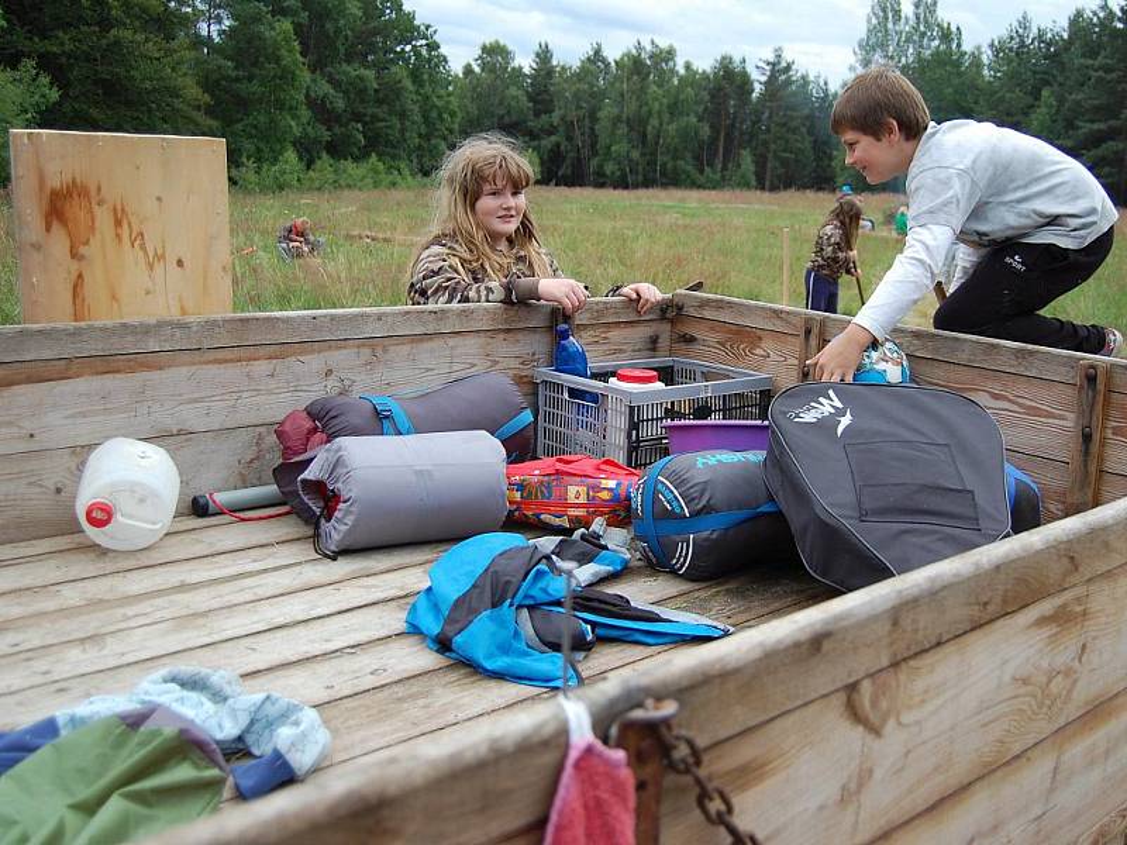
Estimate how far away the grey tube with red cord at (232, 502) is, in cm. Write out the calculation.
Endpoints: (190, 508), (282, 495)
Physical size ~ 27.0 cm
Size in pixels = sqrt((282 - 190)**2 + (508 - 495)**2) = 93 px
Focal length ~ 1160 px
Depth = focal length * physical size / size in pixels = 1160 * 27.0 / 93 = 336.8 cm
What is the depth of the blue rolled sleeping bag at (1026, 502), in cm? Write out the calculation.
Endpoints: (1010, 462), (1016, 534)
Physical size ~ 18.4 cm
Size in pixels = sqrt((1016 - 1010)**2 + (534 - 462)**2) = 72 px
Depth = focal length * physical size / size in pixels = 1160 * 18.4 / 72 = 296.4 cm
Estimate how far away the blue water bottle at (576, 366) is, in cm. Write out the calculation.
Endpoints: (565, 319), (588, 403)
Physical size ~ 30.2 cm
Size in pixels = sqrt((588 - 565)**2 + (403 - 319)**2) = 87 px
Depth = focal length * physical size / size in pixels = 1160 * 30.2 / 87 = 402.7 cm
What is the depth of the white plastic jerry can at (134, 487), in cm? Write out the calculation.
Endpoints: (127, 437), (127, 551)
Physical size ~ 29.7 cm
Size in pixels = 551 - 437 = 114 px
Depth = focal length * physical size / size in pixels = 1160 * 29.7 / 114 = 302.2 cm
